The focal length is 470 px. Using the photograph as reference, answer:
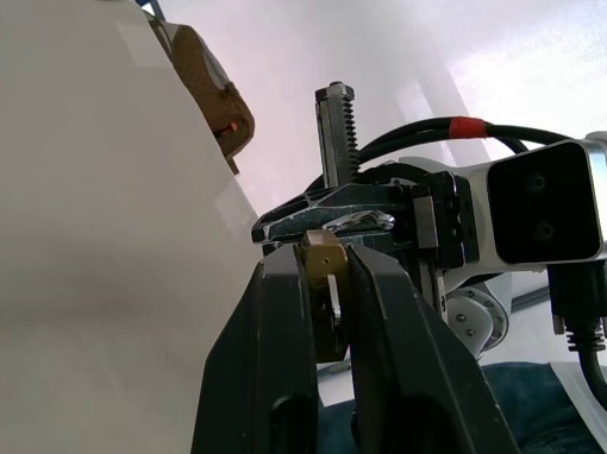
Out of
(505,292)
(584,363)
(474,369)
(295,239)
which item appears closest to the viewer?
(474,369)

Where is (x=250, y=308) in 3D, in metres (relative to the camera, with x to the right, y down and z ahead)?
(-0.009, 0.013, 0.076)

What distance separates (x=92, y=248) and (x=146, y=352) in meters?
0.084

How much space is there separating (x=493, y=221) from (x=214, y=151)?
52.1cm

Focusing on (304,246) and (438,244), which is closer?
(304,246)

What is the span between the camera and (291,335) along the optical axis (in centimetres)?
6.8

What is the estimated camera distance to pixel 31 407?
9.05 inches

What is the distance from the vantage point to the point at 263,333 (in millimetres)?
68

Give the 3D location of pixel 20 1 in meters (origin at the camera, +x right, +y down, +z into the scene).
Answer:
(-0.237, -0.190, 0.381)

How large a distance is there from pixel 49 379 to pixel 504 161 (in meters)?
0.248

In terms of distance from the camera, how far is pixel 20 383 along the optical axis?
9.05 inches

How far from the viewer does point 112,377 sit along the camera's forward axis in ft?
0.952

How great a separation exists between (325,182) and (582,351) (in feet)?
0.383

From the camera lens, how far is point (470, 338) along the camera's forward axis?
0.954 feet

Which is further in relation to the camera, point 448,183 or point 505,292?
point 505,292

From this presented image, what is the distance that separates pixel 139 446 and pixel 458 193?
0.799 ft

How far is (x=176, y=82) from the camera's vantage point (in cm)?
63.8

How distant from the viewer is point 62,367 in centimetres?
25.8

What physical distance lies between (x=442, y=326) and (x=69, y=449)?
24.3 centimetres

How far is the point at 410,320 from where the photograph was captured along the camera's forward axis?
2.84 inches

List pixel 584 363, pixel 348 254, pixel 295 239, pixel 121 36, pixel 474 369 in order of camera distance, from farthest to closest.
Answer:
1. pixel 121 36
2. pixel 584 363
3. pixel 295 239
4. pixel 348 254
5. pixel 474 369

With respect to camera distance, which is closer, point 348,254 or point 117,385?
point 348,254

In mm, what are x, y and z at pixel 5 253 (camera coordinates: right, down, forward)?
(-169, 15, 257)
